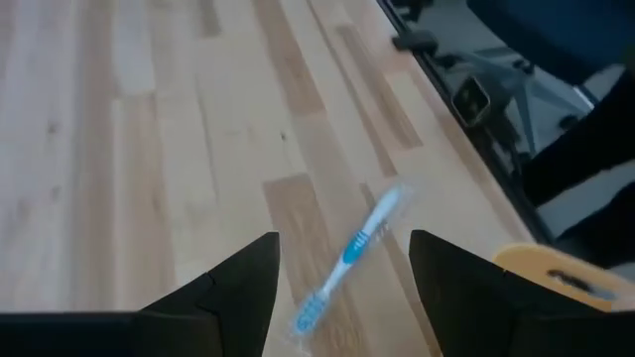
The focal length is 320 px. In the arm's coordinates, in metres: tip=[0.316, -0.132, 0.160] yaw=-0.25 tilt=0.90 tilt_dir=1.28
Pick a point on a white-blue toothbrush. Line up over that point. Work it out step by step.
White-blue toothbrush: pixel (316, 302)
Going straight down, the gripper lands at: (321, 317)
Offset right in the picture ≈ -0.004 m
Offset up in the picture ≈ 0.010 m
Picture right, in the arm's axes = (cos(yaw), sin(yaw)) = (cos(-0.25), sin(-0.25)) = (0.969, -0.247)
Picture up, in the arm's axes = (-sin(yaw), cos(yaw)) = (0.247, 0.969)
Move = offset right · picture right + offset up · picture up = -0.004 · (0.969, -0.247) + 0.010 · (0.247, 0.969) = (-0.001, 0.011) m
Goal = tip + move = (0.316, -0.132) + (-0.001, 0.011) = (0.315, -0.121) m
Length of the move = √((-0.001)² + 0.011²) = 0.011 m
Already lined up (within 0.02 m)? 0.011 < 0.02, so yes
